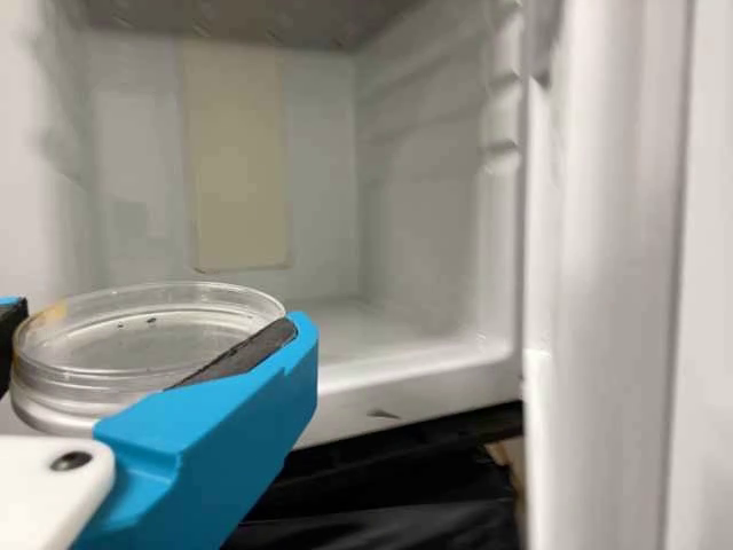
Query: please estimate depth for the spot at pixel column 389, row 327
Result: about 43 cm
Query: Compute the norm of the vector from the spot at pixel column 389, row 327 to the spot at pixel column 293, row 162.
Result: about 20 cm
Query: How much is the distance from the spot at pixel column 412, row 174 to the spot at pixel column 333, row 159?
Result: about 12 cm
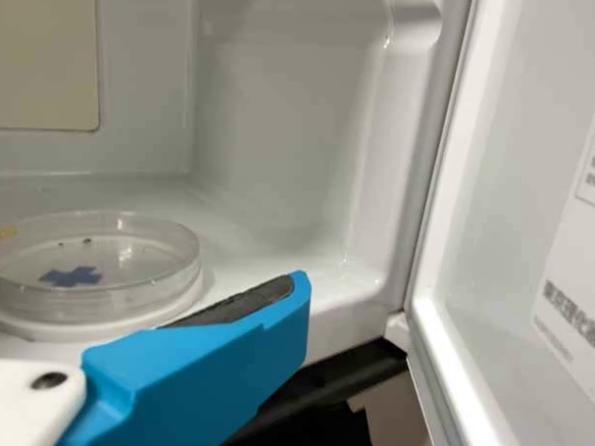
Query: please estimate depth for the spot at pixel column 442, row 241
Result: about 21 cm
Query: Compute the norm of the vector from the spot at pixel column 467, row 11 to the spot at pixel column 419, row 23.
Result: about 2 cm
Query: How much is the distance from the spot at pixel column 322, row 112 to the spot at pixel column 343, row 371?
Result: about 14 cm
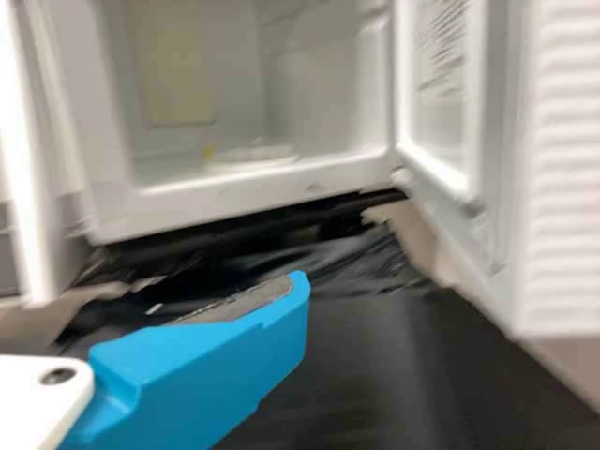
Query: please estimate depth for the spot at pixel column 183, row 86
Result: about 56 cm
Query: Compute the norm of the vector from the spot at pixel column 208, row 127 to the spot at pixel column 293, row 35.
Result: about 17 cm
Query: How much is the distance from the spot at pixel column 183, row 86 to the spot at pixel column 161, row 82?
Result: about 3 cm
